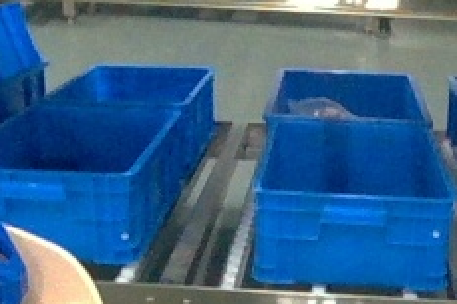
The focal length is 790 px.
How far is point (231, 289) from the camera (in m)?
1.272
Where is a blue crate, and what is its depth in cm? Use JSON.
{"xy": [372, 225], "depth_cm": 125.9}
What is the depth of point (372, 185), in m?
1.655
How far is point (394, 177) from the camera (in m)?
1.650
